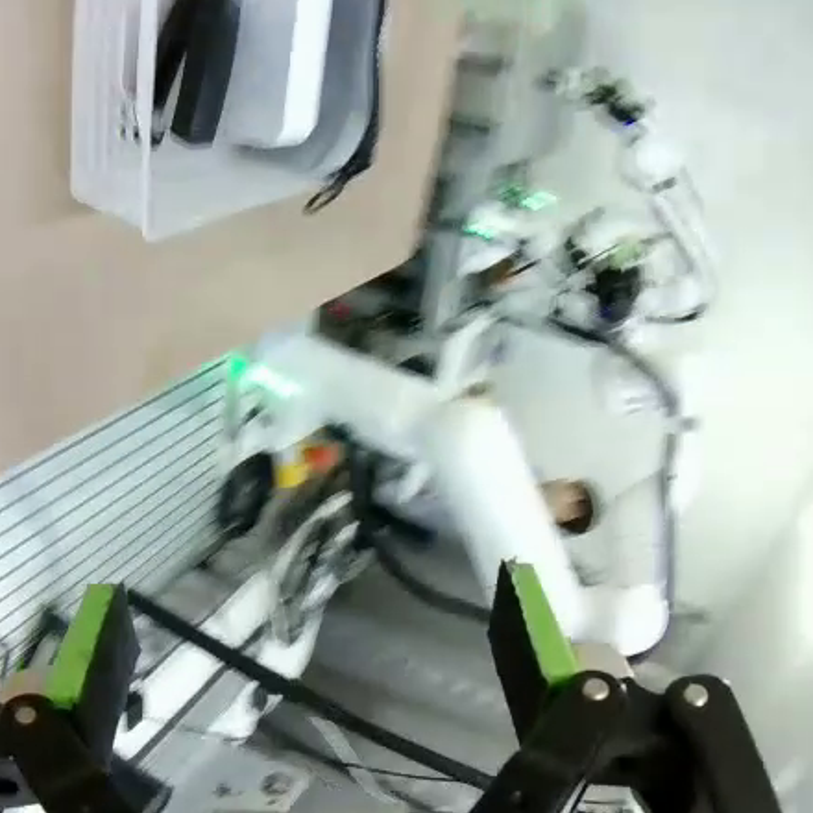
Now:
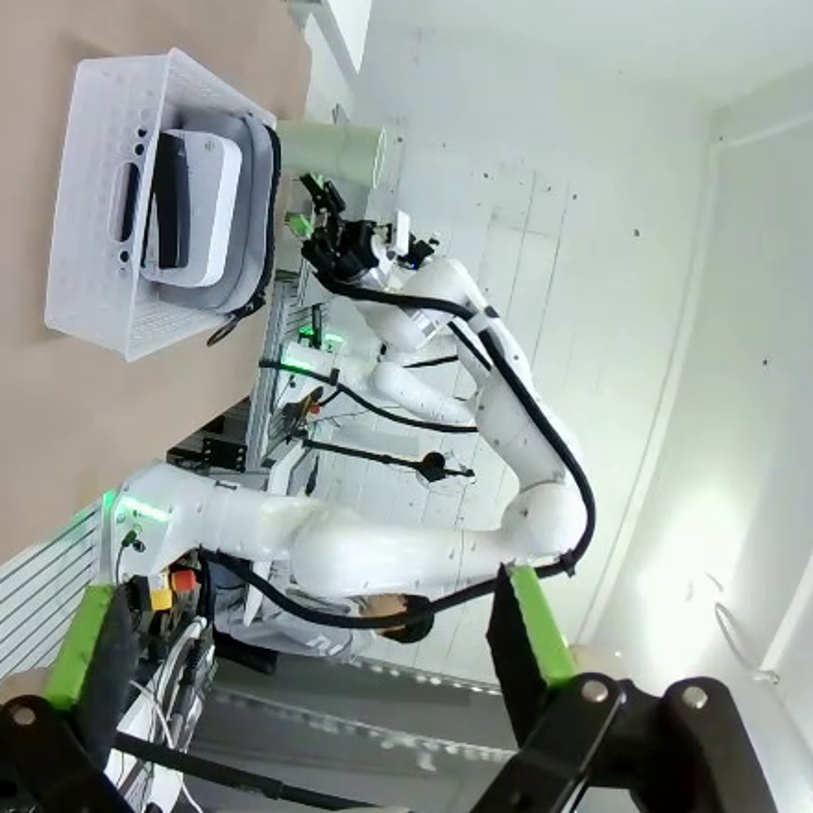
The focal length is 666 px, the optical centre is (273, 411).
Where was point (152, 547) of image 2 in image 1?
[279, 423]
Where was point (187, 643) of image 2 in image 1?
[317, 523]
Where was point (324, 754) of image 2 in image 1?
[474, 637]
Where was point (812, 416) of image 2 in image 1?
out of view
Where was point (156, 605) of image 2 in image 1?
[280, 482]
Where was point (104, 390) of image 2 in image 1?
[176, 262]
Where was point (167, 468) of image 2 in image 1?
[304, 340]
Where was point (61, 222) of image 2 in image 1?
[83, 78]
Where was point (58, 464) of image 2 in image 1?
[112, 344]
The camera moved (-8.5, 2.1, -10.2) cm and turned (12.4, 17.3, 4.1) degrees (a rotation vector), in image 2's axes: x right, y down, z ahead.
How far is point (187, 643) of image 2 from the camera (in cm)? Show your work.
Match in image 1: (317, 523)
Lens distortion: too large to triangulate
Depth ≈ 126.8 cm
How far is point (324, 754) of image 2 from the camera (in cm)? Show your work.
Match in image 1: (474, 637)
Lens distortion: too large to triangulate
Depth ≈ 344.4 cm
